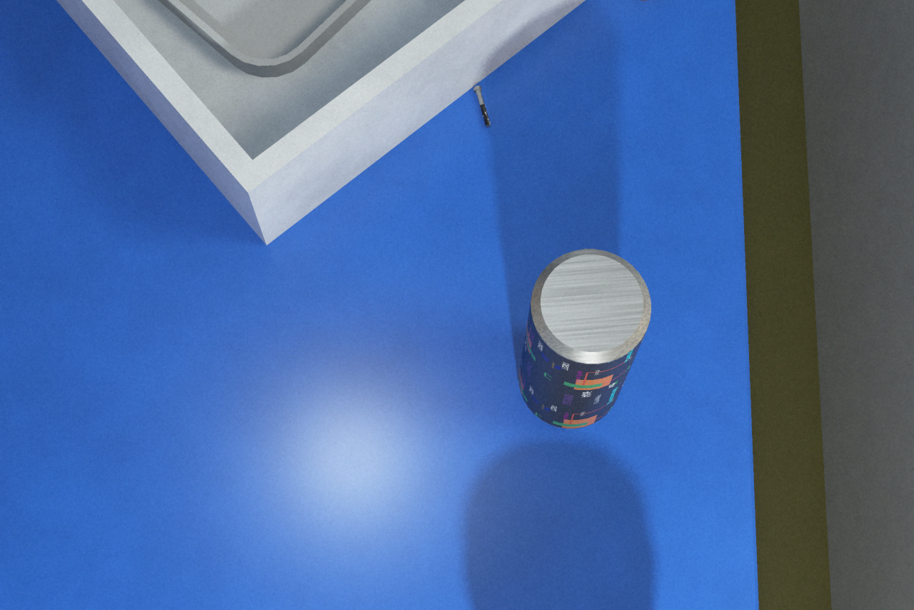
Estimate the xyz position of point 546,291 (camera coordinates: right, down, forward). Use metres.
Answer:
(0.039, -0.006, 0.642)

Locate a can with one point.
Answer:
[582, 336]

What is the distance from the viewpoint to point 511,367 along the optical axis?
771mm

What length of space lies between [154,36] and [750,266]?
3.130 feet

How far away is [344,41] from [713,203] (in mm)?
225

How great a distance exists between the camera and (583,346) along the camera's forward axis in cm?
63.5

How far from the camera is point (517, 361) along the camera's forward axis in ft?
2.533

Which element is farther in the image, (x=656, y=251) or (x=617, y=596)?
(x=656, y=251)

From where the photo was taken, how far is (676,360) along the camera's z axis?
77.2 cm

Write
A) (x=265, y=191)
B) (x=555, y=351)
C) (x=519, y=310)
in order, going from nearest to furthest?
(x=555, y=351)
(x=265, y=191)
(x=519, y=310)

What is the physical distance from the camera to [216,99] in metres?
0.814

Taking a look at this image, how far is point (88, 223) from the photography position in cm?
79.5

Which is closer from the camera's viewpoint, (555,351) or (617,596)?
(555,351)

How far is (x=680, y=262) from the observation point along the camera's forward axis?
78.9 cm

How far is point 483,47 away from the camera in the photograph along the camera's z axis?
30.93 inches

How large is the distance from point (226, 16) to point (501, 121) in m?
0.167

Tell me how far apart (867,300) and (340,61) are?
75.7cm

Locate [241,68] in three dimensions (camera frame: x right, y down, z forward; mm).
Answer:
(-120, -132, 818)
